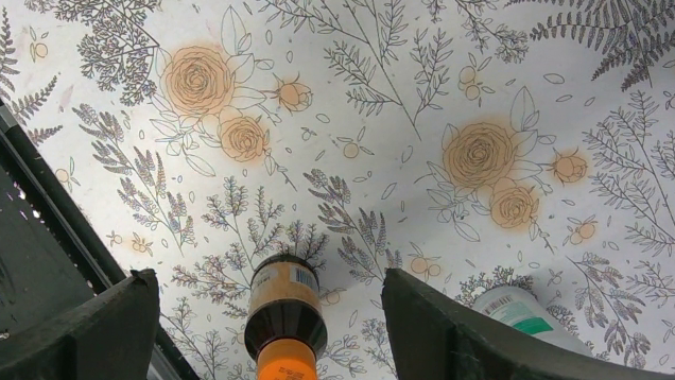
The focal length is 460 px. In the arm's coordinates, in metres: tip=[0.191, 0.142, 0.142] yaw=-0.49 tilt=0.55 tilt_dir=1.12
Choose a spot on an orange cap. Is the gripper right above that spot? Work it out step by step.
Orange cap: at (287, 375)
Spot straight below the gripper: (279, 179)
Error right in the picture ≈ 0.005 m
Error up in the picture ≈ -0.070 m
Picture right, in the arm's axes = (cos(yaw), sin(yaw)) = (cos(-0.49), sin(-0.49)) = (0.882, -0.471)
Picture up, in the arm's axes = (-sin(yaw), cos(yaw)) = (0.471, 0.882)
Move = error right × picture right + error up × picture up = 0.005 × (0.882, -0.471) + (-0.070) × (0.471, 0.882) = (-0.029, -0.064) m
Goal = tip + move = (0.191, 0.142) + (-0.029, -0.064) = (0.162, 0.078) m
Distance to move = √((-0.029)² + (-0.064)²) = 0.070 m
Lined up (within 0.02 m)? 0.070 ≥ 0.02, so no
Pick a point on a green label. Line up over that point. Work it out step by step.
Green label: at (519, 312)
Spot straight below the gripper: (279, 179)
Error right in the picture ≈ 0.144 m
Error up in the picture ≈ -0.075 m
Picture right, in the arm's axes = (cos(yaw), sin(yaw)) = (cos(-0.49), sin(-0.49)) = (0.882, -0.471)
Picture up, in the arm's axes = (-sin(yaw), cos(yaw)) = (0.471, 0.882)
Move = error right × picture right + error up × picture up = 0.144 × (0.882, -0.471) + (-0.075) × (0.471, 0.882) = (0.092, -0.134) m
Goal = tip + move = (0.191, 0.142) + (0.092, -0.134) = (0.283, 0.008) m
Distance to move = √(0.092² + (-0.134)²) = 0.163 m
Lined up before moving (within 0.02 m)? 0.163 ≥ 0.02, so no
